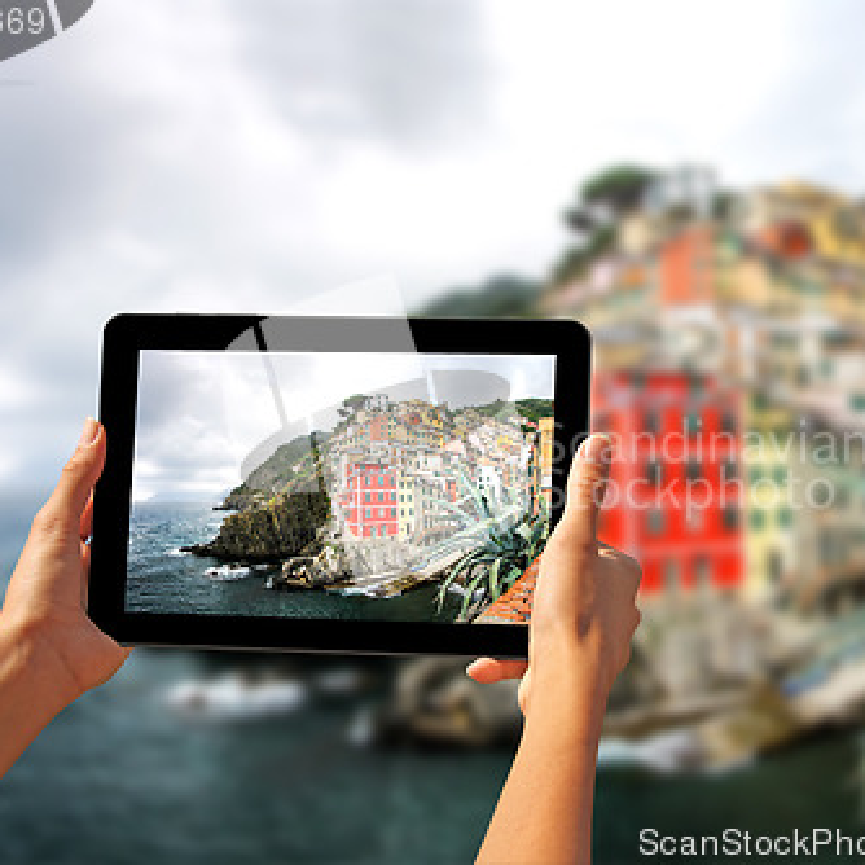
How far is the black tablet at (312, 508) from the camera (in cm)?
59.8
